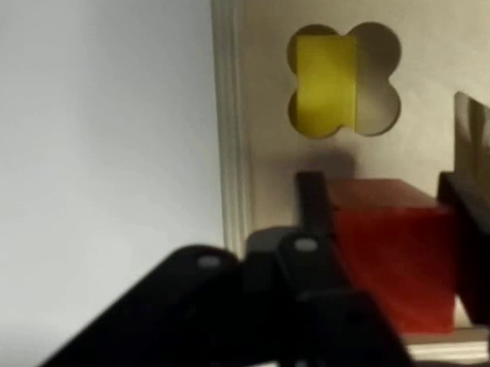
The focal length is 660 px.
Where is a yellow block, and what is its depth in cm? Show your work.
Position in the image: (327, 51)
Opposite edges: (325, 35), (325, 136)
Apparent size = 136 - 35 = 101 px
Real size ≈ 3.3 cm
Distance = focal length · real size / apparent size = 660 · 3.3 / 101 = 21.6 cm
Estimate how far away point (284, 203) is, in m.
0.218
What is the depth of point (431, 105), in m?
0.220
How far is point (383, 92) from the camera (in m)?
0.220
